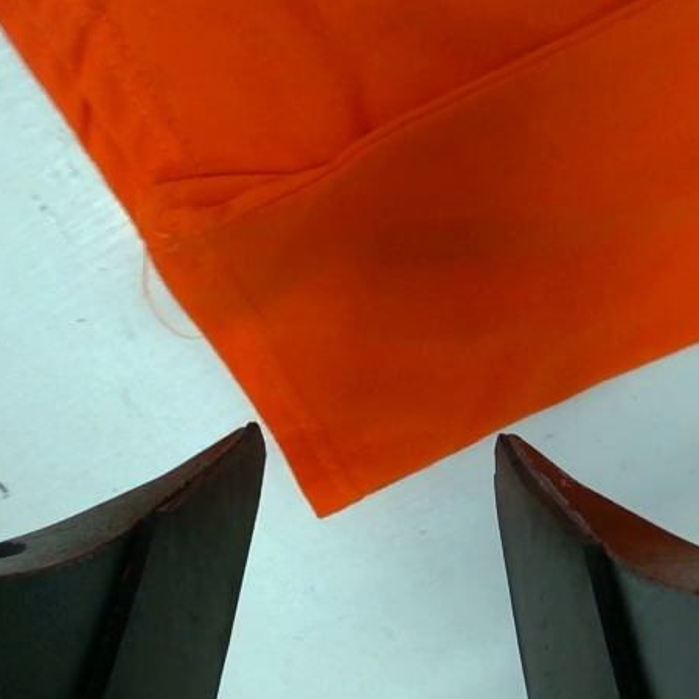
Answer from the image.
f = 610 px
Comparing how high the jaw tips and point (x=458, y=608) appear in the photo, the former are higher.
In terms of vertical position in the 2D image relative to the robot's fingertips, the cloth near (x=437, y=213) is further up.
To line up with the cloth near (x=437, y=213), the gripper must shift right.
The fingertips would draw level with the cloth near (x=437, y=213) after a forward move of 77mm.
